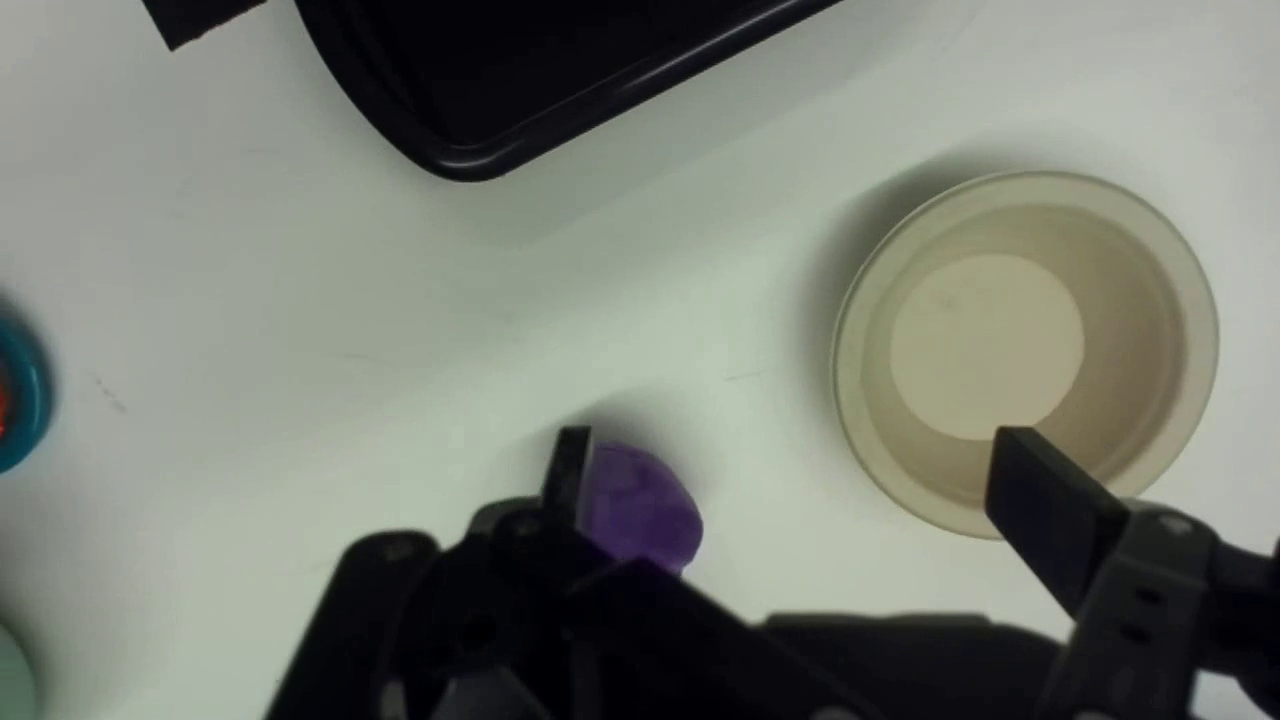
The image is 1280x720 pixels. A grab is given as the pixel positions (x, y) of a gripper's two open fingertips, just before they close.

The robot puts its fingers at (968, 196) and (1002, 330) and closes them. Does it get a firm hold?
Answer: No

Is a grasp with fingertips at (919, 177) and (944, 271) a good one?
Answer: Yes

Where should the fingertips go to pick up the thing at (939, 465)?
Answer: [[1026, 274], [1081, 161]]

